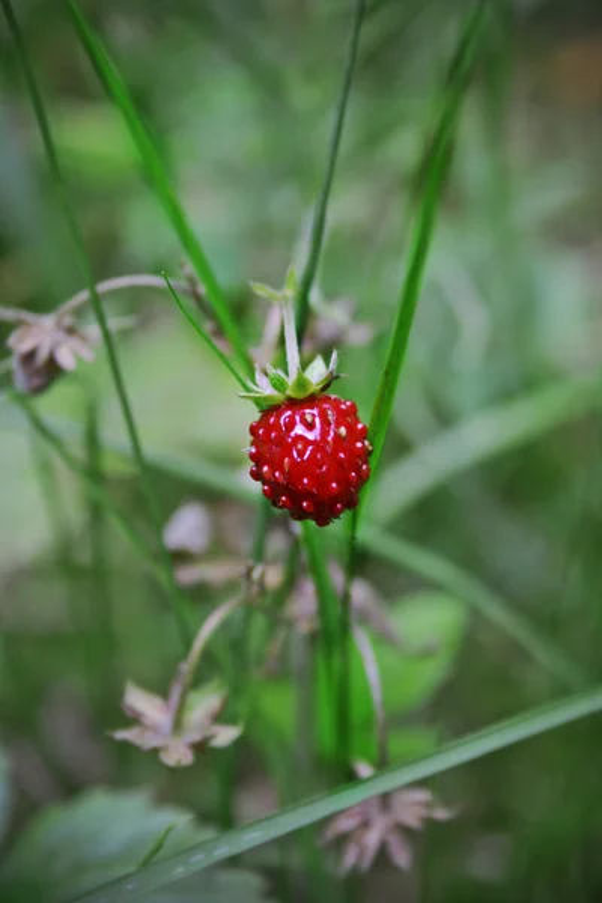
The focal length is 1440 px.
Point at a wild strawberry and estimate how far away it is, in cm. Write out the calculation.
Position in the image: (304, 434)
Edges: (289, 271), (325, 524)
Apparent span = sqrt((325 - 289)**2 + (524 - 271)**2) = 256 px
Actual span ~ 2.5 cm
Distance = focal length * actual span / apparent span = 1440 * 2.5 / 256 = 14.1 cm
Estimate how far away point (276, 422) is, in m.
0.141
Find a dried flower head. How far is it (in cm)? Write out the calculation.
Position in the image: (176, 724)
Edges: (112, 732), (241, 727)
Apparent span = sqrt((241 - 112)**2 + (732 - 727)**2) = 129 px
Actual span ~ 1.4 cm
Distance = focal length * actual span / apparent span = 1440 * 1.4 / 129 = 15.6 cm
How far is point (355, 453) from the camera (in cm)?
14.1
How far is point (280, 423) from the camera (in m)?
0.141
